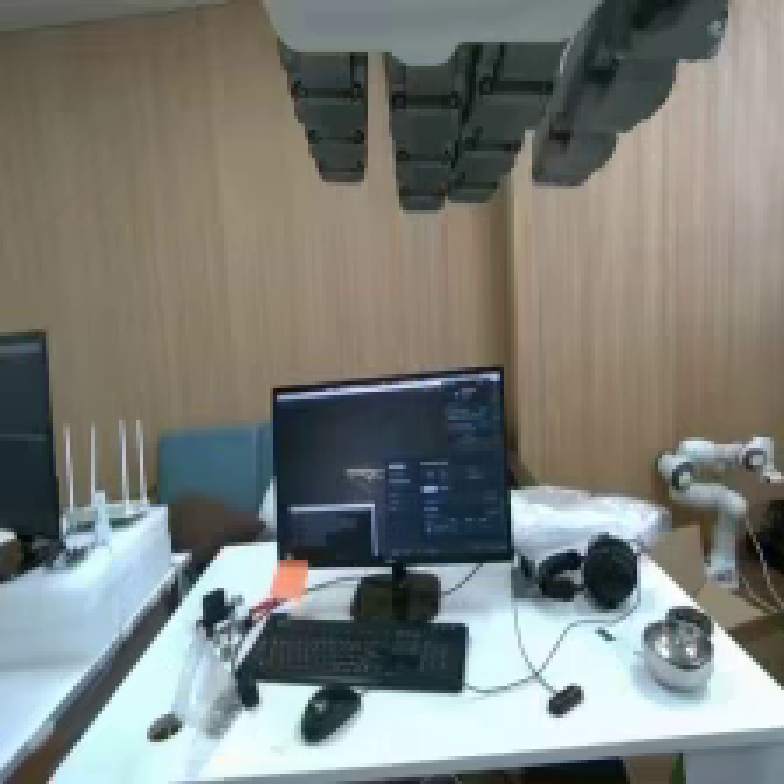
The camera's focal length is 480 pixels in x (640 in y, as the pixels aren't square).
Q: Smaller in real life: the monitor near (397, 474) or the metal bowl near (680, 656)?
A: the metal bowl
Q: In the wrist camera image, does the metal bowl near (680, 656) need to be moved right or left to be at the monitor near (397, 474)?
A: left
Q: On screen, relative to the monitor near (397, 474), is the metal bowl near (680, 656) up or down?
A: down
